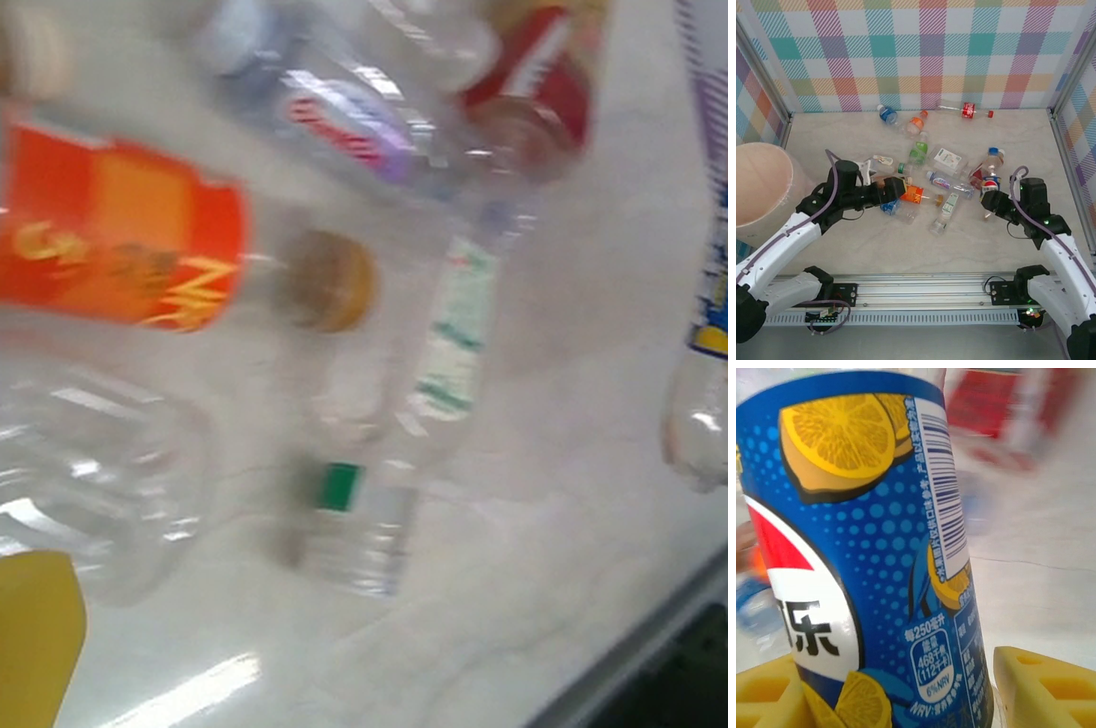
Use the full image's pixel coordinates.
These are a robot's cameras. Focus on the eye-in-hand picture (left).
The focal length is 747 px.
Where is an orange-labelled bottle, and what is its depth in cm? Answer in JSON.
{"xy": [108, 254], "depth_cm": 20.9}
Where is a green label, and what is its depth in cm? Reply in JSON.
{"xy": [456, 329], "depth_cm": 31.0}
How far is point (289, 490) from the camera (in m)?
0.31
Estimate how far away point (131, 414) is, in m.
0.27
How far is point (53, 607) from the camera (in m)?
0.09
